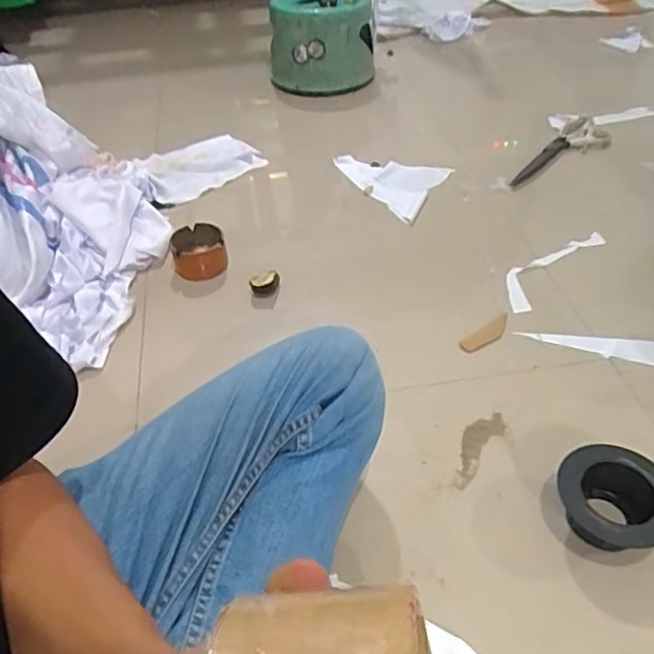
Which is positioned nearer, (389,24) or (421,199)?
(421,199)

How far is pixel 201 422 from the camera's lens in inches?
19.52

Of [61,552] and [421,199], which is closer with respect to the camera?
[61,552]

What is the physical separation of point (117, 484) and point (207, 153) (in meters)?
0.889

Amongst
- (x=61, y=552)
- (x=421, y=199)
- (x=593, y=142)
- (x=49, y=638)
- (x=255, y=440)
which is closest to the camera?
(x=49, y=638)

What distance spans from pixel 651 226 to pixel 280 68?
91.5 cm

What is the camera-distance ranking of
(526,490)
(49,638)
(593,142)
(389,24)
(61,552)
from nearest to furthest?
(49,638) → (61,552) → (526,490) → (593,142) → (389,24)

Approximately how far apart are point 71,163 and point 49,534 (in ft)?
2.730

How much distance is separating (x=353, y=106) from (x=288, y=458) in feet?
3.957

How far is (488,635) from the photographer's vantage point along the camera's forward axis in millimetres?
505

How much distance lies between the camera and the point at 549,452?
25.66 inches

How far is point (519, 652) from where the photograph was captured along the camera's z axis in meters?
0.498

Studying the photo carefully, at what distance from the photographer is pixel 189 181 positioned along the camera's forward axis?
3.736 feet

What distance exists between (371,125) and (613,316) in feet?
2.769

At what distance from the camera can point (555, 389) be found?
28.72 inches

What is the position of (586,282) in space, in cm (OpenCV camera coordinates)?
(39.2, -6.7, 89.8)

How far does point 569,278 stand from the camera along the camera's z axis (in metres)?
0.902

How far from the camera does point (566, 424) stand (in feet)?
2.259

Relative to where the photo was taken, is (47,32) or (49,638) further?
(47,32)

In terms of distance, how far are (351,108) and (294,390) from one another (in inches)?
45.35

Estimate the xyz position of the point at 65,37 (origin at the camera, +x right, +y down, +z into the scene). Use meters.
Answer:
(-0.874, -0.966, 1.968)

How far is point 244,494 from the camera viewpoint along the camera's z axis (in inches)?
18.22

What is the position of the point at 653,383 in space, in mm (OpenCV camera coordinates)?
(406, 72, 734)
